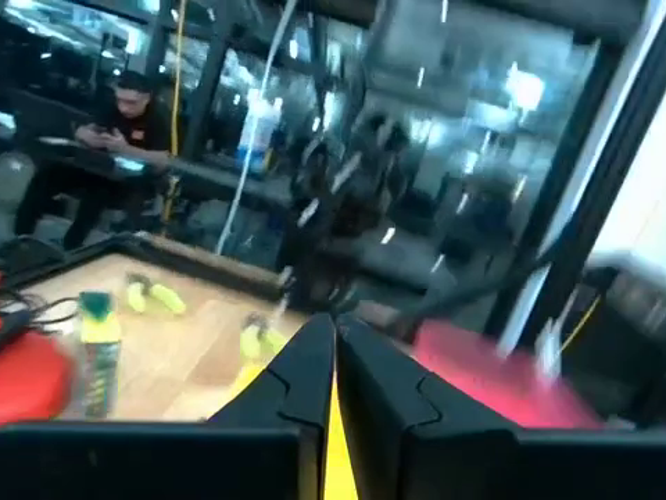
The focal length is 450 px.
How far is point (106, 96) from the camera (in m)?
2.291
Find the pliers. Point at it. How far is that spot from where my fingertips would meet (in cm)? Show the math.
Where the fingertips would meet: at (330, 333), depth ≈ 11.0 cm
Pliers: at (143, 286), depth ≈ 65.3 cm
Forward = object depth - fingertip depth = 65.3 - 11.0 = 54.3 cm
Right of the fingertips ≈ -22.1 cm
Down from the fingertips ≈ 2.7 cm
Distance = sqrt(forward^2 + right^2 + down^2) = sqrt(54.3^2 + (-22.1)^2 + 2.7^2) = 58.7 cm
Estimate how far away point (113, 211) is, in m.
2.461
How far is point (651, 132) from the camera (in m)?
0.702
